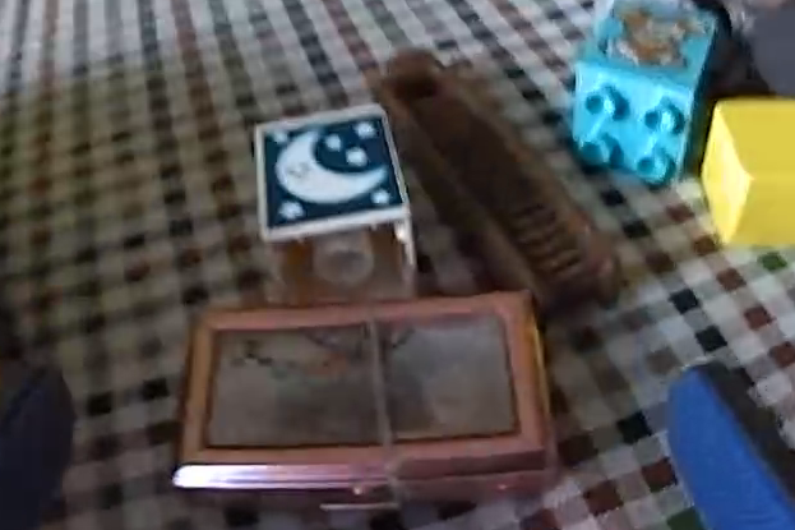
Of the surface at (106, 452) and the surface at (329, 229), the surface at (329, 229) is higher.
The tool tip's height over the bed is 1.4 inches.
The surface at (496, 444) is 0.6 inches above the bed.
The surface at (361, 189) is 1.2 inches above the bed.
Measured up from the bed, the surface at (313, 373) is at 0.6 inches.
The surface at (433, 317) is 0.7 inches above the bed.
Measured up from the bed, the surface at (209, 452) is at 0.7 inches.
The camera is 5.8 inches above the bed.
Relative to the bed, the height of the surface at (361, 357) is 0.6 inches.
